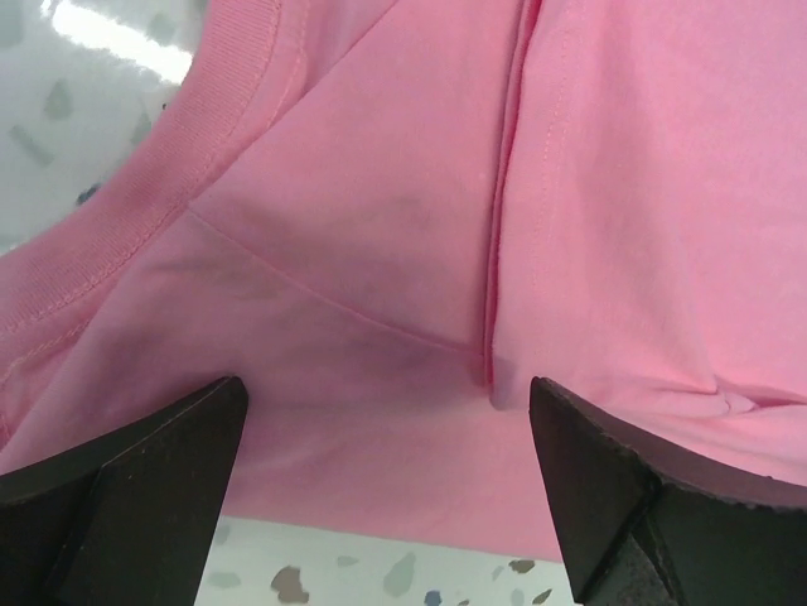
gap fingertips the collar at pixel (216, 114): 3 inches
